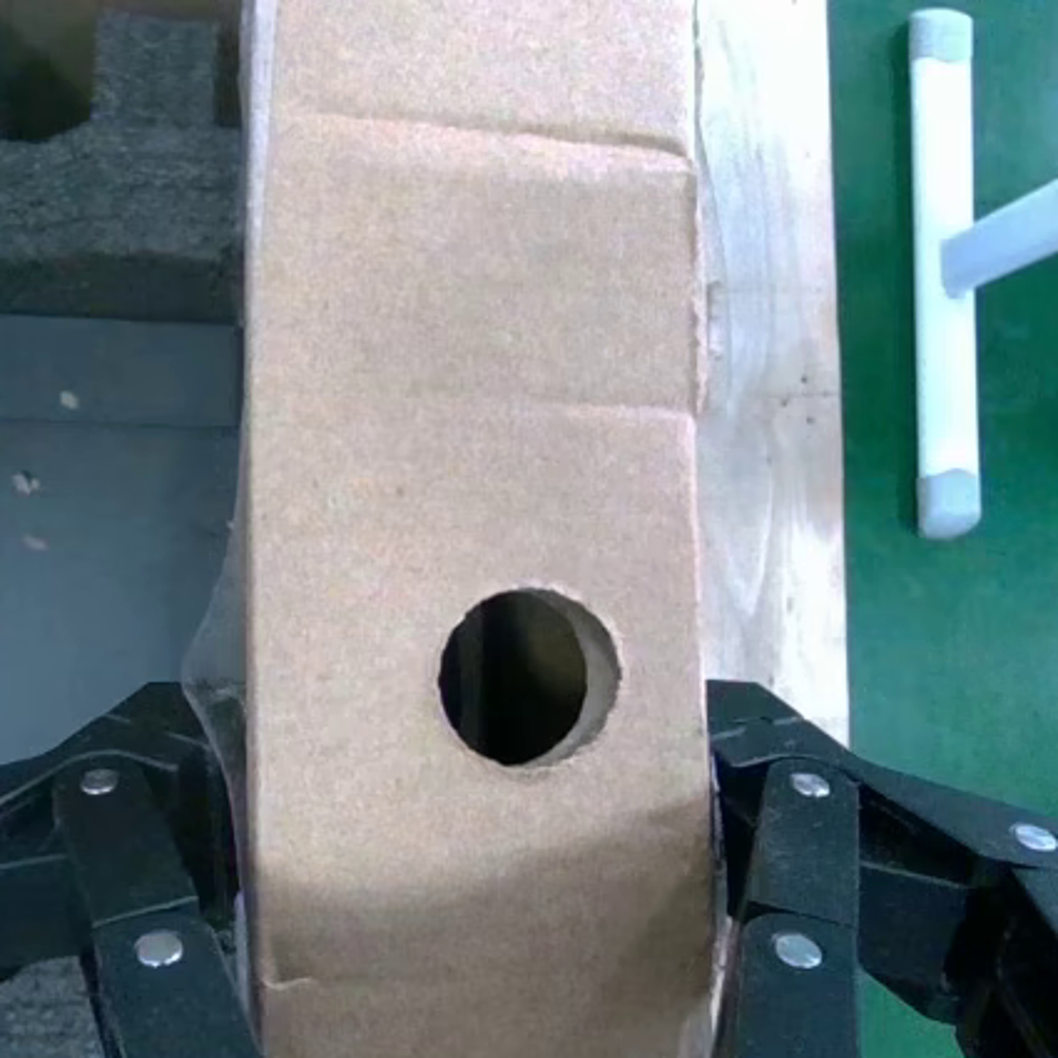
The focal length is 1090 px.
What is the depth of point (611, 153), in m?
0.121
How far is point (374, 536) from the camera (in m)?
0.115
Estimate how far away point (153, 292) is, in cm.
38.2
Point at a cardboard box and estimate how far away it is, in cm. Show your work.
Position in the image: (479, 919)
Opposite edges: (248, 564), (696, 558)
Apparent size = √((696 - 248)² + (564 - 558)²) = 448 px
Physical size ≈ 5.0 cm
Depth = focal length · physical size / apparent size = 1090 · 5.0 / 448 = 12.2 cm
